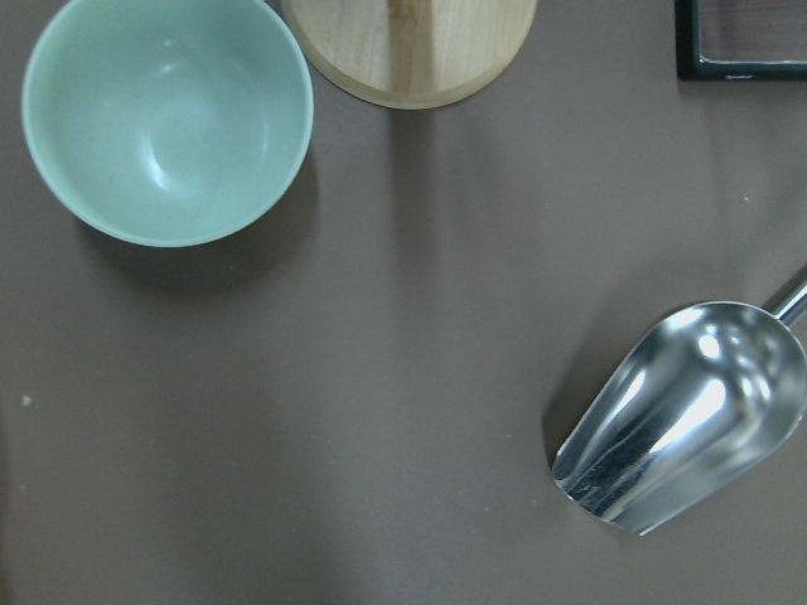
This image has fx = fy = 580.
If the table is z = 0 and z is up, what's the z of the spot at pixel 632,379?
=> ~2.6 centimeters
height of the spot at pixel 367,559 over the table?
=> ~0.0 centimeters
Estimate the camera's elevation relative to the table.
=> ~34.1 centimeters
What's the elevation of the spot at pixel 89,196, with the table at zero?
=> ~3.9 centimeters
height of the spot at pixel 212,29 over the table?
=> ~2.7 centimeters
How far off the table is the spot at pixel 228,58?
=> ~1.7 centimeters
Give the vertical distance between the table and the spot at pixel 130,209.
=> ~2.6 centimeters
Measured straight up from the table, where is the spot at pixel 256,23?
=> ~4.6 centimeters
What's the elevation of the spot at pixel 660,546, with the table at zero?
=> ~0.0 centimeters
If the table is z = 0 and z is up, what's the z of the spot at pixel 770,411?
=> ~3.5 centimeters
